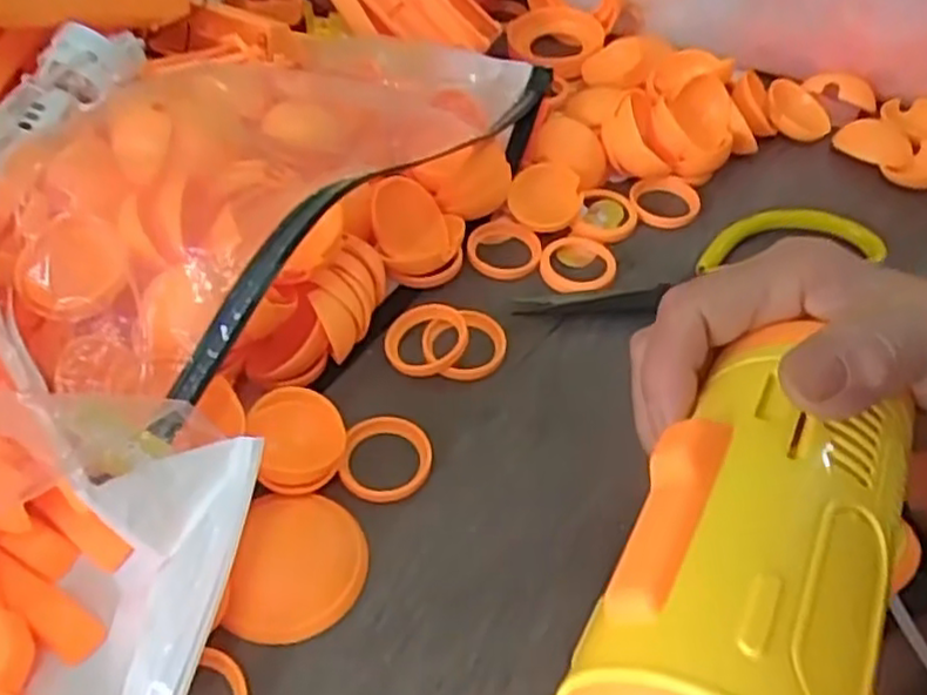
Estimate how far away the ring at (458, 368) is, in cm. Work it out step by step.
Endpoints: (430, 345), (507, 345)
Actual size ≈ 3.3 cm
Size in the image = 507 - 430 = 77 px
Focal length ≈ 820 px
Distance from the camera = focal length · actual size / size in the image = 820 · 3.3 / 77 = 35.1 cm
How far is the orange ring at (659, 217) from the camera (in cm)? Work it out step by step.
Endpoints: (629, 199), (700, 199)
Actual size ≈ 3.6 cm
Size in the image = 700 - 629 = 71 px
Distance from the camera = focal length · actual size / size in the image = 820 · 3.6 / 71 = 41.6 cm
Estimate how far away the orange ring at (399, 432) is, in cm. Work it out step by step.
Endpoints: (339, 463), (433, 463)
Actual size ≈ 3.5 cm
Size in the image = 433 - 339 = 94 px
Distance from the camera = focal length · actual size / size in the image = 820 · 3.5 / 94 = 30.5 cm
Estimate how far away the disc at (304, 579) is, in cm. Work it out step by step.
Endpoints: (294, 496), (294, 643)
Actual size ≈ 5.0 cm
Size in the image = 643 - 496 = 147 px
Distance from the camera = focal length · actual size / size in the image = 820 · 5.0 / 147 = 27.9 cm
